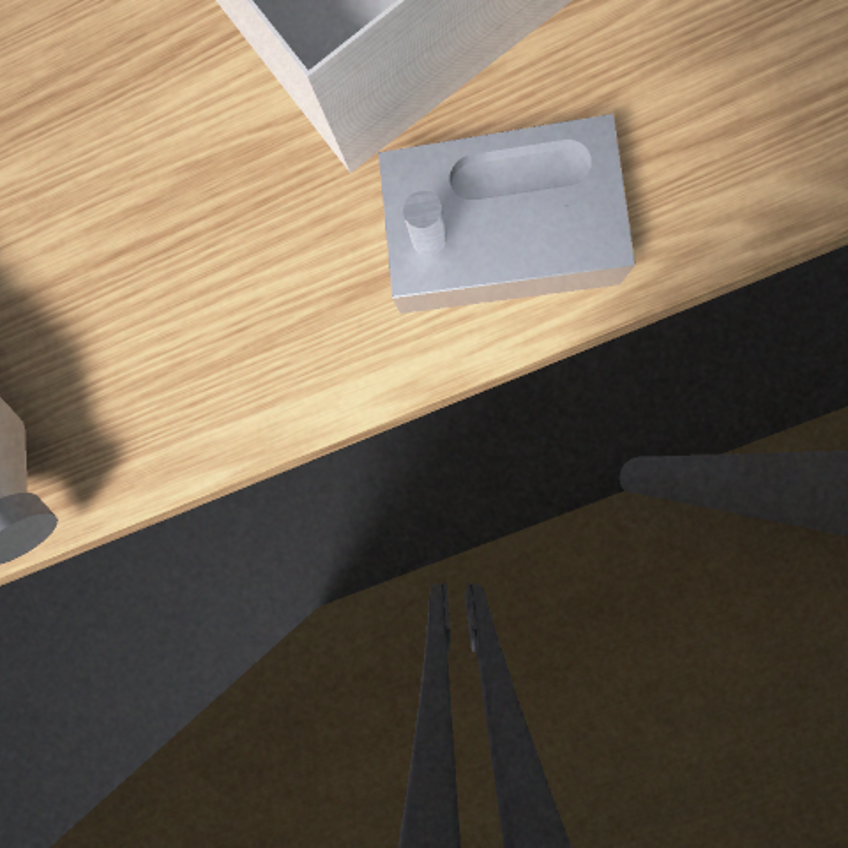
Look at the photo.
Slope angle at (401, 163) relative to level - 0 degrees
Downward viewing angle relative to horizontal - 82 degrees
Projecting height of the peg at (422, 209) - 1 in
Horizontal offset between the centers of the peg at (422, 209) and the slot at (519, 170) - 2 in
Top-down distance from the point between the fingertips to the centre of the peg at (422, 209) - 5 in
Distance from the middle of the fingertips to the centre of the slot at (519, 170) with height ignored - 6 in
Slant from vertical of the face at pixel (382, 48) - 0 degrees
